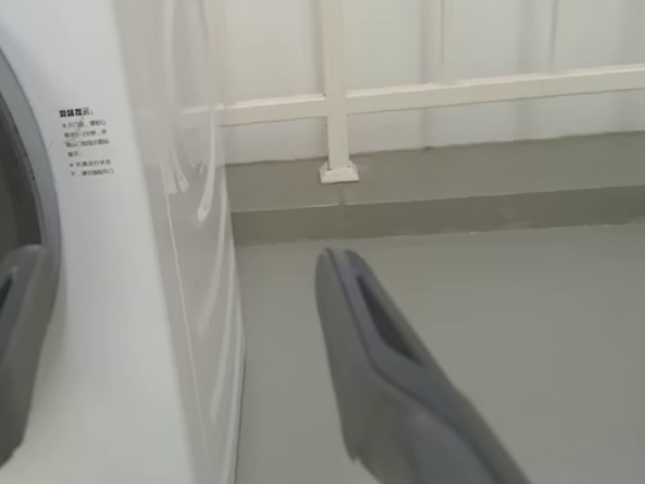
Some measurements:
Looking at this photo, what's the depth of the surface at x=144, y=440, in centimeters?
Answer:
Roughly 48.5 centimeters from the viewpoint.
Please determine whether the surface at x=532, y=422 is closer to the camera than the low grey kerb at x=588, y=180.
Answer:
yes
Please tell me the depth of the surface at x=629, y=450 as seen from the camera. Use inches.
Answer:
Depth: 30.1 inches.
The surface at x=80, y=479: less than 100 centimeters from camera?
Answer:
yes
